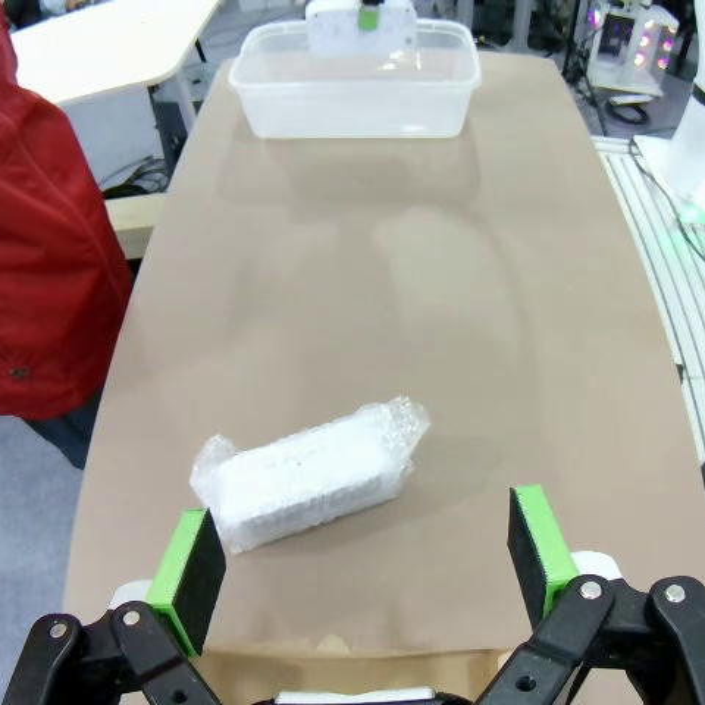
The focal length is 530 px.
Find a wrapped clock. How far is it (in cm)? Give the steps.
Position in the image: (309, 473)
Edges: (203, 503), (430, 422)
Apparent size = sqrt((430 - 203)**2 + (503 - 422)**2) = 241 px
Actual size ~ 17.8 cm
Distance = focal length * actual size / apparent size = 530 * 17.8 / 241 = 39.1 cm
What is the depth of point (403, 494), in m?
0.450
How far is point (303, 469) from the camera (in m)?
0.382
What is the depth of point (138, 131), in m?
2.212
